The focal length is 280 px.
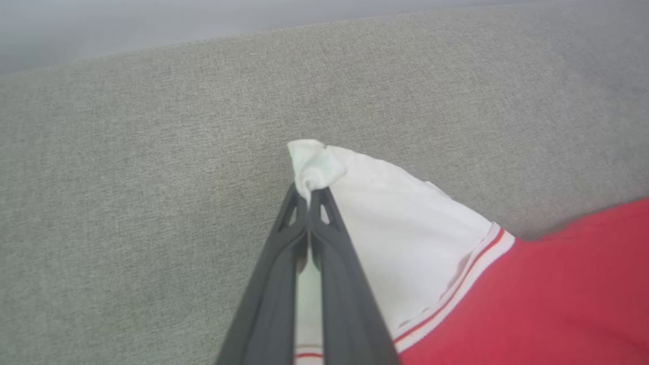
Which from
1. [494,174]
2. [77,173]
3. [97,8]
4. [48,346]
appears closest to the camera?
[48,346]

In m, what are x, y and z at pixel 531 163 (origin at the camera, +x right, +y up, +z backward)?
(0.176, 0.016, -0.230)

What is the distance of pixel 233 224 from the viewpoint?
18.5 cm

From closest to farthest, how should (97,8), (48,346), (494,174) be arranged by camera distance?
(48,346)
(494,174)
(97,8)

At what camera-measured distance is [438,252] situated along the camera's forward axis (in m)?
0.17

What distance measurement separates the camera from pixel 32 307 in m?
0.16

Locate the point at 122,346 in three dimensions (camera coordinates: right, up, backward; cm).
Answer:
(-11.9, -9.7, -16.0)

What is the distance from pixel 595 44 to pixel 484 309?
344 millimetres

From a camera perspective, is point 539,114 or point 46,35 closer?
point 539,114

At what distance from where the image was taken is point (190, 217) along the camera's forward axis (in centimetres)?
18.3

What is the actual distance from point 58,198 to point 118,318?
0.294 feet

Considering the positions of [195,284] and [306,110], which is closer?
[195,284]

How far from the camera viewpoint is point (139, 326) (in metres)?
0.16

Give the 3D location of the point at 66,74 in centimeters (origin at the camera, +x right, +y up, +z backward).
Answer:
(-20.4, 8.5, -20.3)

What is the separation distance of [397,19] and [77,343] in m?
0.35

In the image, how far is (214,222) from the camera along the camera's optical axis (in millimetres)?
184

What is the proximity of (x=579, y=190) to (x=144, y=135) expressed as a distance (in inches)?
13.97

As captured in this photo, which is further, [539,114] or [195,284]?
[539,114]

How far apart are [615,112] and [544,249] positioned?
0.19 meters

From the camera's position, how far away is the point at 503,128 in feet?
0.77

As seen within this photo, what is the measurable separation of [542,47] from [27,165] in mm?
468

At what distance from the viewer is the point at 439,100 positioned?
0.23 meters

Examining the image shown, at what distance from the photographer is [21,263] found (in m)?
0.16
